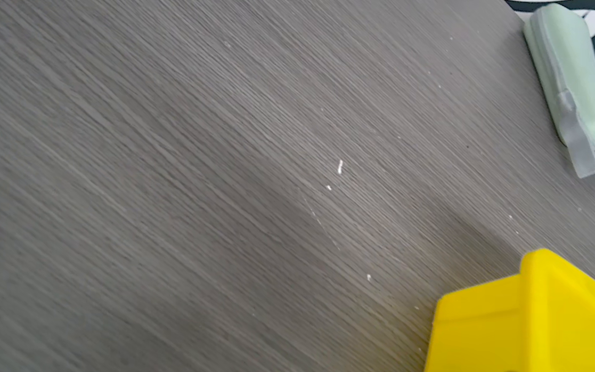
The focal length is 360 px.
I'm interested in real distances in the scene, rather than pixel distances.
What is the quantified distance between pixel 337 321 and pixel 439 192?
123 millimetres

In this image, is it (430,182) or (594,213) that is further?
(594,213)

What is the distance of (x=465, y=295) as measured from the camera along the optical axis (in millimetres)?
187

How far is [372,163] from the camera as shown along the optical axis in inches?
9.25

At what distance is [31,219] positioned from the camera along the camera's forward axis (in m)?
0.14

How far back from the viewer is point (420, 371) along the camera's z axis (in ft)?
0.63

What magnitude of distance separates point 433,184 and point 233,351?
6.82 inches

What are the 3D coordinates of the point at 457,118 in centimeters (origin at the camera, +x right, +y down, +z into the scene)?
(13.5, -5.3, 29.9)

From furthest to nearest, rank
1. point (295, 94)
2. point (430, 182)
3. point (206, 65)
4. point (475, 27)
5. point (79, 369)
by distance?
point (475, 27)
point (430, 182)
point (295, 94)
point (206, 65)
point (79, 369)

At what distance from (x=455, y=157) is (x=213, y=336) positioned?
217 millimetres

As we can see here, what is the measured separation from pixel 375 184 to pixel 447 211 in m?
0.06

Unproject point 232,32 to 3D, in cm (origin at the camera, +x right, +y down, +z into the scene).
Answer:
(-4.0, -9.0, 22.9)

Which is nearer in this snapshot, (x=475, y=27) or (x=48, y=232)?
(x=48, y=232)

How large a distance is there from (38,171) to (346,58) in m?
0.20

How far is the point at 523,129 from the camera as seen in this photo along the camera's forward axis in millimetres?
343

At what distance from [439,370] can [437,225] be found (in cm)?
9.1

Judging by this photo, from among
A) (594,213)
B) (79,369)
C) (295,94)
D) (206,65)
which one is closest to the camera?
(79,369)

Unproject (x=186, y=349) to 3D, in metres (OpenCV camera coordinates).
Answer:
(-0.046, 0.064, 0.148)

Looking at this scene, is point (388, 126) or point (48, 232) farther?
point (388, 126)

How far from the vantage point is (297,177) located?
0.673 feet

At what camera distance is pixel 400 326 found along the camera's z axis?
197mm

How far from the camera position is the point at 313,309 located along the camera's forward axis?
179mm

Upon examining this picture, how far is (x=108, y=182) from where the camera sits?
162mm
